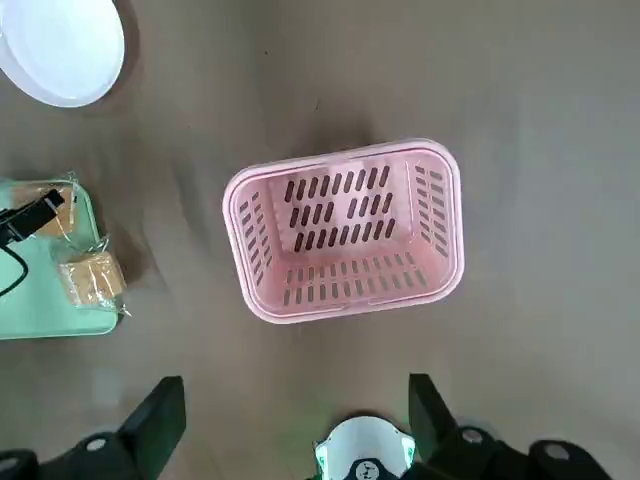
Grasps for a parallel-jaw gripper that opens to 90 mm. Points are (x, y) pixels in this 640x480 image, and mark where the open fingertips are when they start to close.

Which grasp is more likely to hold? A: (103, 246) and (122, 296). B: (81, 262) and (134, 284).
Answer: A

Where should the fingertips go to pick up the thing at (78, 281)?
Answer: [[92, 248], [115, 299]]

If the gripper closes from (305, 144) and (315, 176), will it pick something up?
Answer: Yes

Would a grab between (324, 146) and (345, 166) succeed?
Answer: No

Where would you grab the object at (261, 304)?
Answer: [[332, 141], [337, 171]]

